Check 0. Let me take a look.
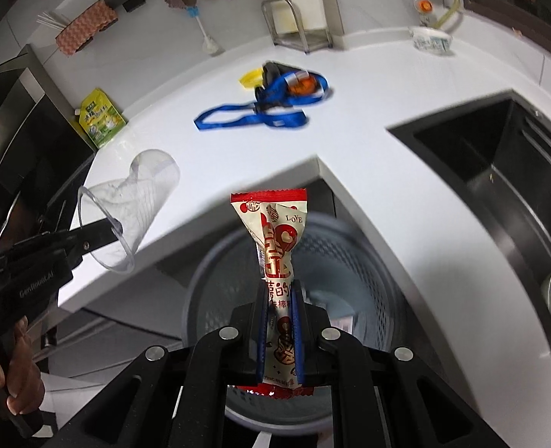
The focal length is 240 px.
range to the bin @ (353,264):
30.5 centimeters
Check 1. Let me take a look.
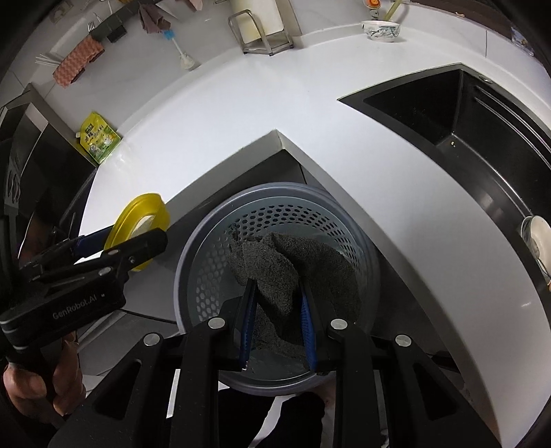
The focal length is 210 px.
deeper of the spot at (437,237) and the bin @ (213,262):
the bin @ (213,262)
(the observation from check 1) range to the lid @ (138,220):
17.0 centimeters
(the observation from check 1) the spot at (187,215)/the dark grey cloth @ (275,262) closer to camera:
the dark grey cloth @ (275,262)
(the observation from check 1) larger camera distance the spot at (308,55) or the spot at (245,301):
the spot at (308,55)
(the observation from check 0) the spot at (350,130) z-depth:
26.5 centimeters
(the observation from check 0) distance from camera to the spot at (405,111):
26.3 centimeters
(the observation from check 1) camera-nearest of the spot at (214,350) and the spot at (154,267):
the spot at (214,350)
